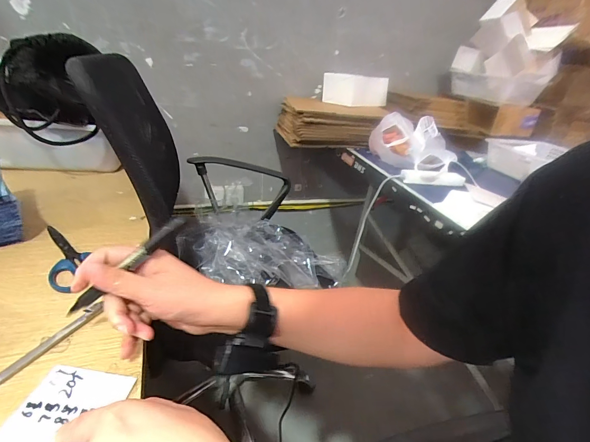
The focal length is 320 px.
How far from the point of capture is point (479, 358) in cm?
35.0

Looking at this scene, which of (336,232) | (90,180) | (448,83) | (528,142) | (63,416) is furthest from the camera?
(336,232)

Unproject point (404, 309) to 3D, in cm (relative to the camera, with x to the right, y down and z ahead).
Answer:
(13.6, 11.0, 39.5)

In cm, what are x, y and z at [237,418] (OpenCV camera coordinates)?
(-16.7, 57.7, 93.3)

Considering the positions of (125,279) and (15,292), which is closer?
(125,279)

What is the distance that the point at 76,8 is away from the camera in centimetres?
107.0

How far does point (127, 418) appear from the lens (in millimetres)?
216

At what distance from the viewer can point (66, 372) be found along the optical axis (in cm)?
31.9

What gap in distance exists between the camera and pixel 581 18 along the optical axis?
116.4cm

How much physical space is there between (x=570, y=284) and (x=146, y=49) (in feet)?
4.519

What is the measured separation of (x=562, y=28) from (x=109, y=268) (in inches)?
64.49

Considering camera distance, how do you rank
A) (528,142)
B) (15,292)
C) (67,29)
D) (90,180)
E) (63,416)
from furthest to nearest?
(528,142) → (67,29) → (90,180) → (15,292) → (63,416)

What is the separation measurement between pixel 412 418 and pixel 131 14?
1.664m

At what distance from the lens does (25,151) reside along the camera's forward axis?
28.85 inches

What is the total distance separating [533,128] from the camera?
1357 millimetres

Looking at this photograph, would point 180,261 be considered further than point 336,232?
No

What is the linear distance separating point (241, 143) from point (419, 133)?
73.4 centimetres

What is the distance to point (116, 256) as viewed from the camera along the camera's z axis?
12.93 inches

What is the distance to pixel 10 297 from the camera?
400mm

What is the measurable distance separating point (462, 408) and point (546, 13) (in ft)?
4.927

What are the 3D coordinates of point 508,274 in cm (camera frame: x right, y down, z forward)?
(17.5, 4.4, 26.0)

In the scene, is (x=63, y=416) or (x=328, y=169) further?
(x=328, y=169)

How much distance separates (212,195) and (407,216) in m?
1.458
